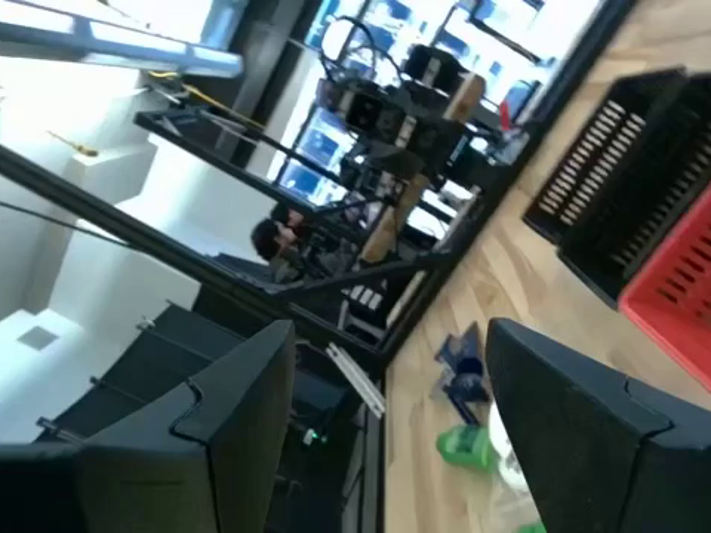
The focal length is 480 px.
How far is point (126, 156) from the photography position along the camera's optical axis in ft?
14.089

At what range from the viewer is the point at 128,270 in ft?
14.160

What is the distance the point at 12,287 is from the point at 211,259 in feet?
13.508

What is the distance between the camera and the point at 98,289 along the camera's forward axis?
14.234ft

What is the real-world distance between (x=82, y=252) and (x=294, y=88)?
2385 mm

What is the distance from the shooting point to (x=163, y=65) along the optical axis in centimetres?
317.2

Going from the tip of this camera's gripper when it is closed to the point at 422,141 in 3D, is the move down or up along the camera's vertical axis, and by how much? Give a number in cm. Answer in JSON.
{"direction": "up", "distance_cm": 16.8}

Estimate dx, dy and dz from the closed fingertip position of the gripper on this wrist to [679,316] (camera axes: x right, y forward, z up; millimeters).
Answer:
(171, 160, -9)

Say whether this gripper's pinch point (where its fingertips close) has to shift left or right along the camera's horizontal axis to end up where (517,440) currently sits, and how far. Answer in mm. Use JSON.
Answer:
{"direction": "right", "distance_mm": 20}

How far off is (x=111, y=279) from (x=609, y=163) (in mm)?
4576

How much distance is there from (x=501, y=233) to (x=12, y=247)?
13.782ft

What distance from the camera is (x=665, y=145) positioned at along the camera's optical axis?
13.71 inches

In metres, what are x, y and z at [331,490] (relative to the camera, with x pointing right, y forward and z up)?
(-0.151, 2.968, -1.380)

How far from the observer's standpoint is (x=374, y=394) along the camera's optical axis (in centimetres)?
76.0

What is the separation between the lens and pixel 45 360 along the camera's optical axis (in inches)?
155.08

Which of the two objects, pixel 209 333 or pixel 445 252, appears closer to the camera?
pixel 445 252

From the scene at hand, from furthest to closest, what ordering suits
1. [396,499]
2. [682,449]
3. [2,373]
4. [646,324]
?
1. [2,373]
2. [396,499]
3. [646,324]
4. [682,449]

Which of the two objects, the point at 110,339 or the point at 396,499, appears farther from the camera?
the point at 110,339

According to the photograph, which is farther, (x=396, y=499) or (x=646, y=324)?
(x=396, y=499)

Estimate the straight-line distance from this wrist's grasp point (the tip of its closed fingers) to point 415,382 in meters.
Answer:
0.594

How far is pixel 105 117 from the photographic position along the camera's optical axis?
156.75 inches

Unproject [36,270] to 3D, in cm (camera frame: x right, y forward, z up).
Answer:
(-278.6, 418.1, -3.2)

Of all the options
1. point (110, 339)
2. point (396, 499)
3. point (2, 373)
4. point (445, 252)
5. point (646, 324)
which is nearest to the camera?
point (646, 324)

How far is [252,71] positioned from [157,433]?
15.242 feet

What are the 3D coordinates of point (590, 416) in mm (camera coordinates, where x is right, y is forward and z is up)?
(34, 69, -22)

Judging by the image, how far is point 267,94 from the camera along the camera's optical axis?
14.140 ft

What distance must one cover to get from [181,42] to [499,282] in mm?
3364
